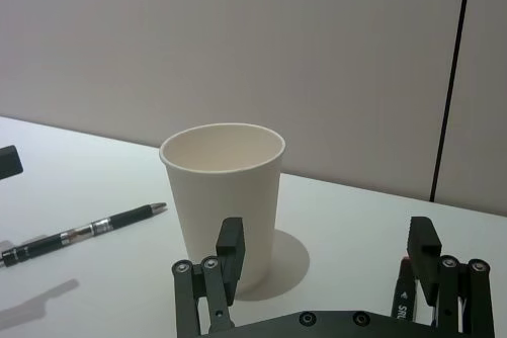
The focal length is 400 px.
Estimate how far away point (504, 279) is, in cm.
32.2
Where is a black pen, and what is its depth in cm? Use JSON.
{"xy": [77, 235], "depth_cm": 35.8}
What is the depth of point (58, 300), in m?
0.295
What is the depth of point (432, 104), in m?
0.397
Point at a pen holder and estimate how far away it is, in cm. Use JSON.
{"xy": [223, 197], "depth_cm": 25.8}
